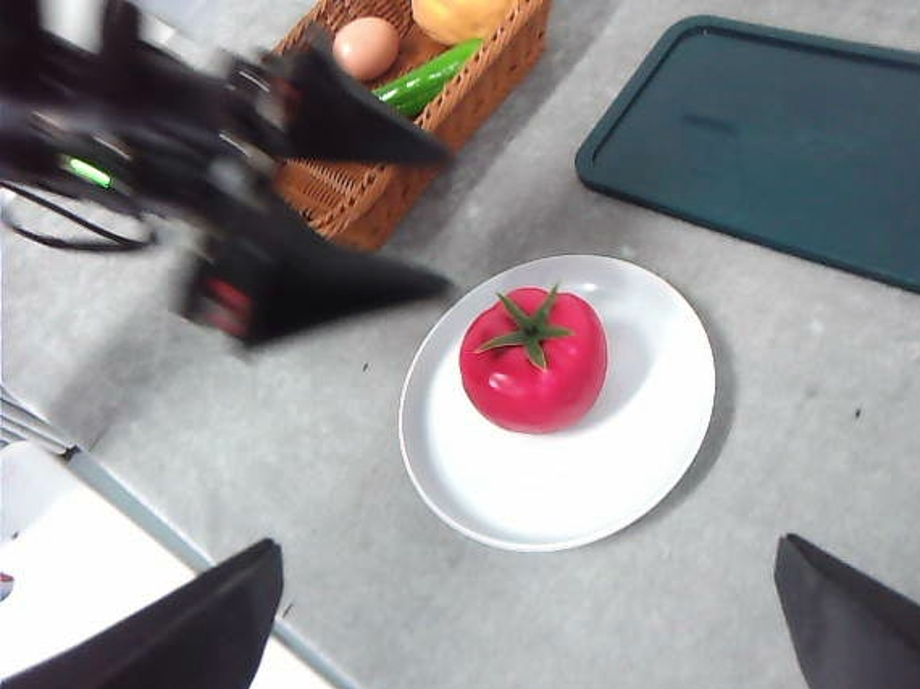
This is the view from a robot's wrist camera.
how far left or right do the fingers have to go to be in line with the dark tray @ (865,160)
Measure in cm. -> Roughly 20.1 centimetres to the right.
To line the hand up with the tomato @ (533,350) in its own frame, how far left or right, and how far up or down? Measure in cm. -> The in-plane displacement from the gripper axis to the tomato @ (533,350) amounts to 0.2 centimetres to the right and 4.6 centimetres down.
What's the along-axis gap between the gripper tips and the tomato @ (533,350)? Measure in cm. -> 24.8 centimetres in the pointing direction.
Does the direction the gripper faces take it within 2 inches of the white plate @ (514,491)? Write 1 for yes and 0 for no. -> 0
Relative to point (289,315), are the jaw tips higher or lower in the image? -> The jaw tips are lower in the image.
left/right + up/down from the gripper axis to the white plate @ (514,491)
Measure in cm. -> It's 0.9 centimetres to the left and 13.1 centimetres down in the gripper's frame.
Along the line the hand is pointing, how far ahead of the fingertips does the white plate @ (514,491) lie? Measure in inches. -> Looks like 10.0 inches.
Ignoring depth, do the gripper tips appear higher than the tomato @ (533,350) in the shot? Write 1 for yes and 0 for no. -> 0.
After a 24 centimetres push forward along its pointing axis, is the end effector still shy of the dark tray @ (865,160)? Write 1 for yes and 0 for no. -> 1
